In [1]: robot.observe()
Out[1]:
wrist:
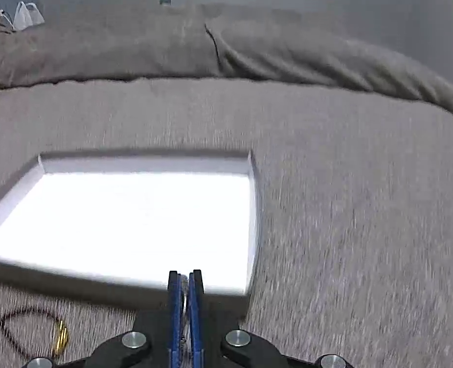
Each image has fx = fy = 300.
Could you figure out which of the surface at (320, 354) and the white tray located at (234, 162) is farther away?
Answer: the white tray located at (234, 162)
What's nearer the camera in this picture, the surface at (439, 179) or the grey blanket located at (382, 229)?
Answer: the grey blanket located at (382, 229)
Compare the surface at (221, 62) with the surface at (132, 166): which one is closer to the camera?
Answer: the surface at (132, 166)
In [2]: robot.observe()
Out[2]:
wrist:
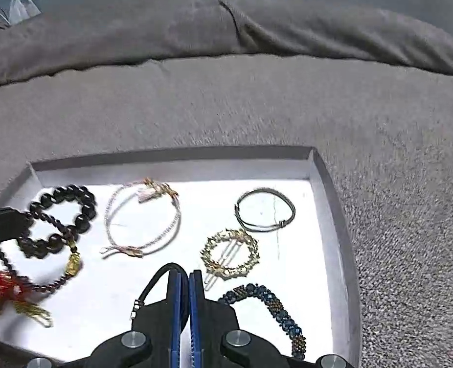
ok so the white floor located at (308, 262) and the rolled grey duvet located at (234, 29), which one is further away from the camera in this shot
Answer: the rolled grey duvet
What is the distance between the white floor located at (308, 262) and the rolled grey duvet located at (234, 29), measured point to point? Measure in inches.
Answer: 21.3 in
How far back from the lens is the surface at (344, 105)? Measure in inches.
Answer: 15.4 in
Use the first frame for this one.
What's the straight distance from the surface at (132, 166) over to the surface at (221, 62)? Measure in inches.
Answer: 17.3 in
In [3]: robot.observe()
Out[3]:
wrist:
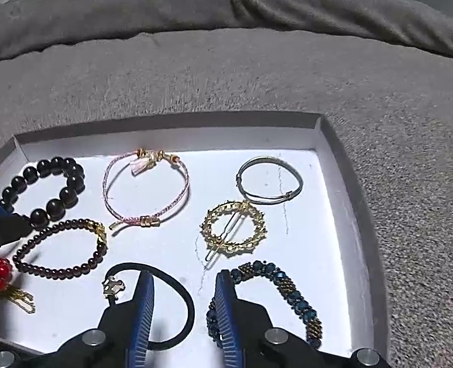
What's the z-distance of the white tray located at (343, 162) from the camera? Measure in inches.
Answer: 7.6 in
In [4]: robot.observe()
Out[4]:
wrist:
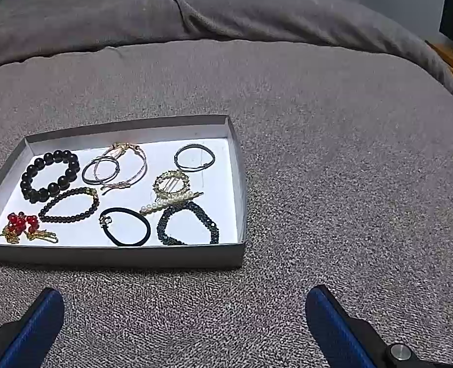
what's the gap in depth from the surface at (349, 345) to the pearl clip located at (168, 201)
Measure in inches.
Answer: 9.1 in
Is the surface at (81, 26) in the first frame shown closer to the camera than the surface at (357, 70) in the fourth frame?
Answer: no
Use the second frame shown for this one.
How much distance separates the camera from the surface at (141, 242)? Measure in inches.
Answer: 8.8 in
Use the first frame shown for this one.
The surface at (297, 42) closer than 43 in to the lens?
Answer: yes
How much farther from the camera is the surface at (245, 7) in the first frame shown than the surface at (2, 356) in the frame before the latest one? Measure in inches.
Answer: 42.8 in
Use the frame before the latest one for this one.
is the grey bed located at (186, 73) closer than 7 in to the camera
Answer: no
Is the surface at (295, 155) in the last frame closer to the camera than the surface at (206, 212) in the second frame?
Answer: no
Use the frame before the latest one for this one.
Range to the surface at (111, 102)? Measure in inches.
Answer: 13.4 in
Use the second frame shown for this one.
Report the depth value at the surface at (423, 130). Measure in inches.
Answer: 13.2 in
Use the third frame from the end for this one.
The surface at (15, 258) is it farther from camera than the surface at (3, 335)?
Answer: yes
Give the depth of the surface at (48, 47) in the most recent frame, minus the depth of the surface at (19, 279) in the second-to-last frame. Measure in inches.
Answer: 19.4 in
